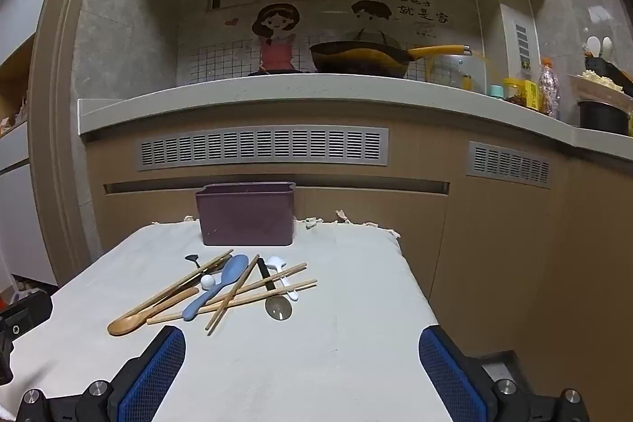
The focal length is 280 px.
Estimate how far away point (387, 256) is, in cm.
48.4
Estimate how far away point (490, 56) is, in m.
0.782
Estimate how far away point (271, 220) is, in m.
0.512
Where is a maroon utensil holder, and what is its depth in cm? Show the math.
Location: (239, 214)
Opposite edges: (198, 214), (293, 213)
Span in the image = √((293 - 198)² + (214 - 213)²) = 95 px
True span ≈ 18.2 cm
Distance = focal length · true span / span in the image = 280 · 18.2 / 95 = 53.6 cm
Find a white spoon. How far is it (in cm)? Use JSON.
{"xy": [277, 263], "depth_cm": 45.1}
